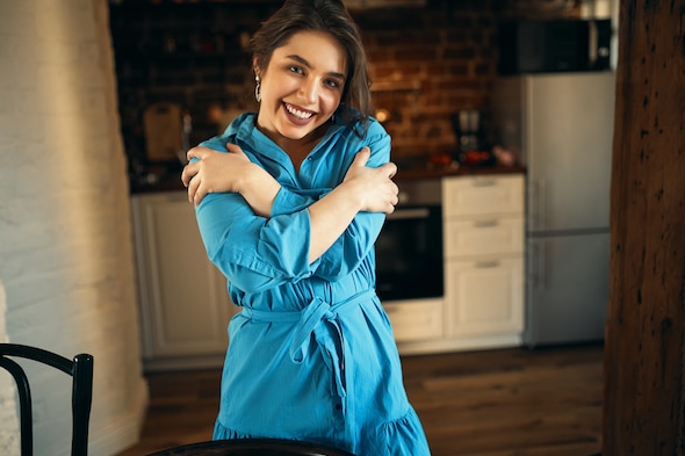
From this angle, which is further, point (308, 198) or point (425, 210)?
point (425, 210)

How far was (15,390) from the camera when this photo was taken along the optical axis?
2.04 metres

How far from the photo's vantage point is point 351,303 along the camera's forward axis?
1.18 m

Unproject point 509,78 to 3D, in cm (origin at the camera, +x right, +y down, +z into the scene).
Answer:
(95, -85, 360)

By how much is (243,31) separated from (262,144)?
9.28ft

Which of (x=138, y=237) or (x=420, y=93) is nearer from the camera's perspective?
(x=138, y=237)

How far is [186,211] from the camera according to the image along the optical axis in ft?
10.8

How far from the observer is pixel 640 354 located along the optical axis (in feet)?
5.16

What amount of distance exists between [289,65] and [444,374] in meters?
2.46

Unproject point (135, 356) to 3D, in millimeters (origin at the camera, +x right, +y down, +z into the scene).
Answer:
(-941, 585, 2859)

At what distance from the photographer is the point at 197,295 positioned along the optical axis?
132 inches

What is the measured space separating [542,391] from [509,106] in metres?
1.60

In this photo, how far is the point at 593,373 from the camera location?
10.5 ft

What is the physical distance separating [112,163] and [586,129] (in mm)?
2407

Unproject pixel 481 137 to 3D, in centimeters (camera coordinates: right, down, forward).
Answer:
(88, -57, 399)

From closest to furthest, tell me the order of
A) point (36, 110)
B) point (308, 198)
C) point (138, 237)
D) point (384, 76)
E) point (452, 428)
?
point (308, 198) → point (36, 110) → point (452, 428) → point (138, 237) → point (384, 76)

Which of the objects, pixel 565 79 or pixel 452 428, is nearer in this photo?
pixel 452 428

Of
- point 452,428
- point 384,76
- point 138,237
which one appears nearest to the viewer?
point 452,428

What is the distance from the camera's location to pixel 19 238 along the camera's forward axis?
2102 mm

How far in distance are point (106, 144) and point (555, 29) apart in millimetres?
2455

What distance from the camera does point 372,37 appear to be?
390 cm

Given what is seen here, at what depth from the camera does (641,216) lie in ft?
4.95

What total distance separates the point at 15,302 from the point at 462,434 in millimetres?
1799
